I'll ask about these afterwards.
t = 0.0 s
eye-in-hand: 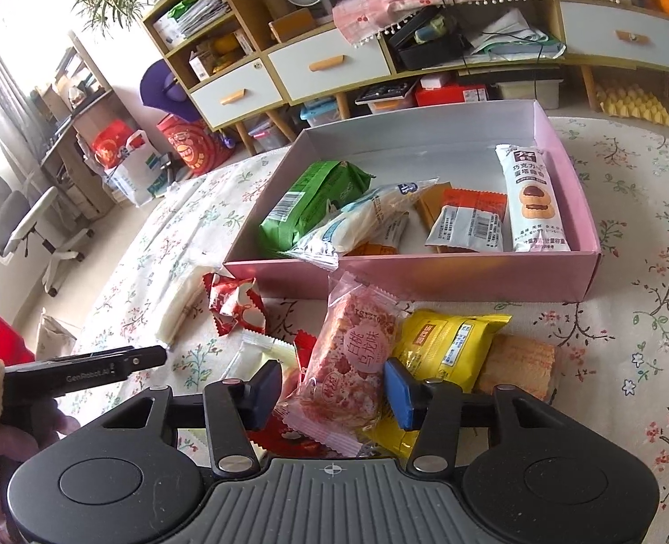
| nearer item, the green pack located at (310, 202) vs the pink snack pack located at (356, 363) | The pink snack pack |
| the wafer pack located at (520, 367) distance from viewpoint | 140 millimeters |
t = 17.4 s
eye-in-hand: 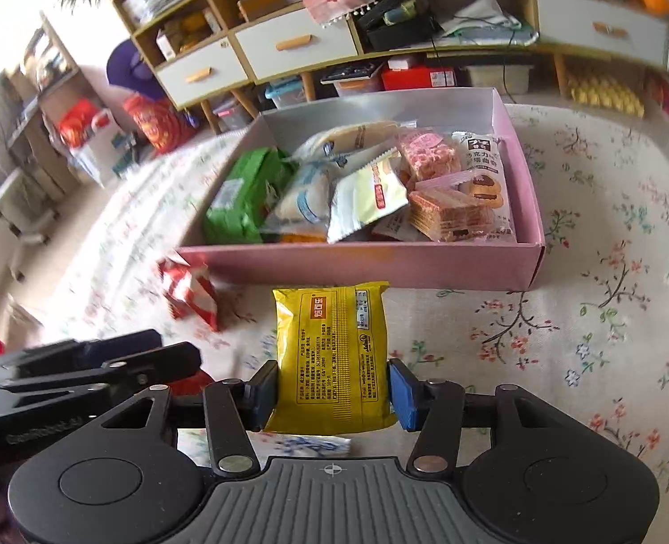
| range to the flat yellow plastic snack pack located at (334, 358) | 131 millimeters |
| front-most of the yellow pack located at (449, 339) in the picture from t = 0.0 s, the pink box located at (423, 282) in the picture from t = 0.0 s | The yellow pack |
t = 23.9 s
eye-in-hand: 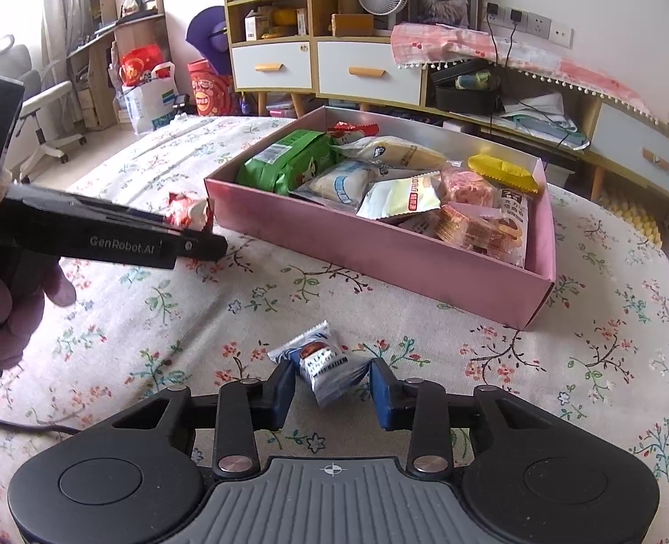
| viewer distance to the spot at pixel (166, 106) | 1495 millimeters |
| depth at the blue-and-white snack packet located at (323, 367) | 125 millimeters |
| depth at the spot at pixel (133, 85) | 1324 millimeters |
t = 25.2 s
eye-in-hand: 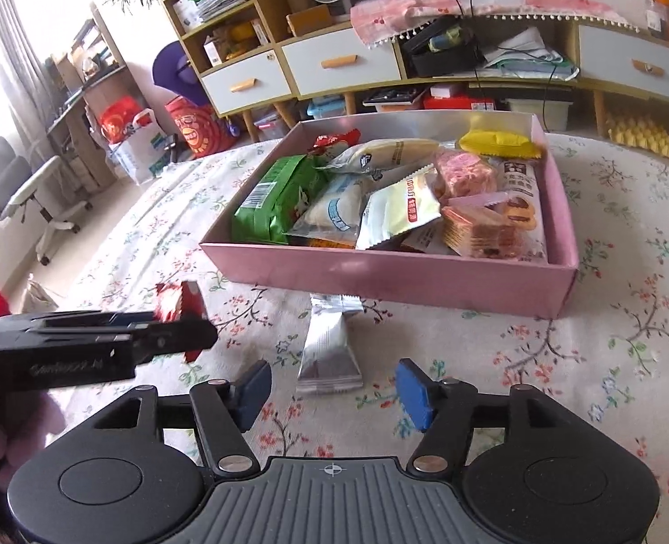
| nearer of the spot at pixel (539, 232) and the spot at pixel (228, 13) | The spot at pixel (539, 232) |
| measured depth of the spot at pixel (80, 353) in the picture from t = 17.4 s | 159 millimeters |
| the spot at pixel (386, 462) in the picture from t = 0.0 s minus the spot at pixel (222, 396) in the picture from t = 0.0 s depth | -27 millimeters |
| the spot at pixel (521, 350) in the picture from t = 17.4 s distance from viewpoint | 165 millimeters |
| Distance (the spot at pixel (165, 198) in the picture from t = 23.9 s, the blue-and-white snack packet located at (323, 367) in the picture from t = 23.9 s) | 274 millimeters |
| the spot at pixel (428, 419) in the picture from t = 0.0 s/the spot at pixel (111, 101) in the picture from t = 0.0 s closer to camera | The spot at pixel (428, 419) in the picture from t = 0.0 s |
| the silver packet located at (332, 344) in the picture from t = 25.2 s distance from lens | 186 millimeters |
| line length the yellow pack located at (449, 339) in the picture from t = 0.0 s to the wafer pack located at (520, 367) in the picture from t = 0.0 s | 40 millimeters |
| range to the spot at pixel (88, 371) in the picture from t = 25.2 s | 102 millimeters |
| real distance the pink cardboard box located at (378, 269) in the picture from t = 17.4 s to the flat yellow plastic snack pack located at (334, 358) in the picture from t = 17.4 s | 82 millimeters |
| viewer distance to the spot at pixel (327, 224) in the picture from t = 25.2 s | 233 millimeters |
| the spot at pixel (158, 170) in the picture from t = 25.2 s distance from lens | 1620 millimeters |
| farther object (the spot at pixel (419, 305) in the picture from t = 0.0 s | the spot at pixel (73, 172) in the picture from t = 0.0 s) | The spot at pixel (73, 172) in the picture from t = 0.0 s |
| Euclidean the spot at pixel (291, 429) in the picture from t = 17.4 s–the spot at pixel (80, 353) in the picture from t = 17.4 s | 148 millimeters |
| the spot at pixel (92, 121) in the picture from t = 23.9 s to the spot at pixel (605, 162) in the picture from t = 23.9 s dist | 2953 millimeters |
